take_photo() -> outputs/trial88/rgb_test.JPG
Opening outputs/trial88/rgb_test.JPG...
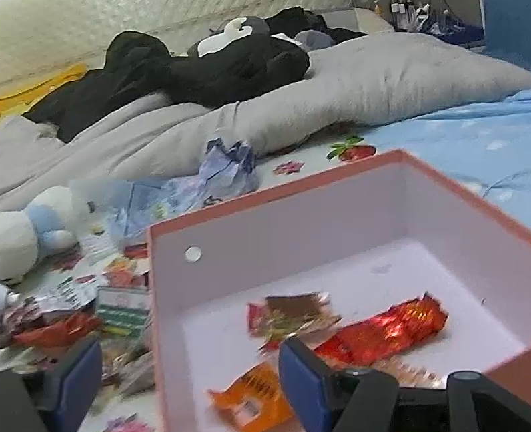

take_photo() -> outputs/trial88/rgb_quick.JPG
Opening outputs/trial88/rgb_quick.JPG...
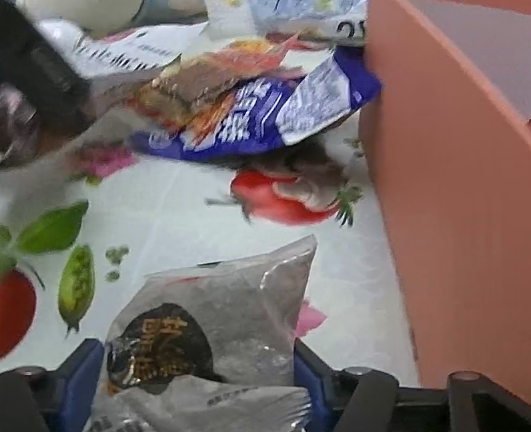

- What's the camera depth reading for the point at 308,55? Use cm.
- ~46.0 centimetres.
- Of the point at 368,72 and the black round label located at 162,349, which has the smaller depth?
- The black round label located at 162,349.
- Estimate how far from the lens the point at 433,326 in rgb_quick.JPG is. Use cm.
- ~18.4 centimetres.
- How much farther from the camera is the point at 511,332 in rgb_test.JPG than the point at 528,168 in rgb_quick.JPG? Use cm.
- 30.7 centimetres.
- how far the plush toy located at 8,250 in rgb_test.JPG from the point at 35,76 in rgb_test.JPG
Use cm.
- ~157.8 centimetres.
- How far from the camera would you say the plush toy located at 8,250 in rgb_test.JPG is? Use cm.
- ~65.4 centimetres.
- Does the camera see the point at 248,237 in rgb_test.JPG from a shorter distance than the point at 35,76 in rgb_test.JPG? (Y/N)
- Y.
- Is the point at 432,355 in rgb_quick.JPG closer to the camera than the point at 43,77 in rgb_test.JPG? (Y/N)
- Y.
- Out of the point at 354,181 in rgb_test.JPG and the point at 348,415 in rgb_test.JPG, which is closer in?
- The point at 348,415 in rgb_test.JPG.
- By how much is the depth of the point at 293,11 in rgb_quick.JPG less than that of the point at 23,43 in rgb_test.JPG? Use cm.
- 136.5 centimetres.
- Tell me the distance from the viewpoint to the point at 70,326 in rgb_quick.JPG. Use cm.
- ~21.1 centimetres.
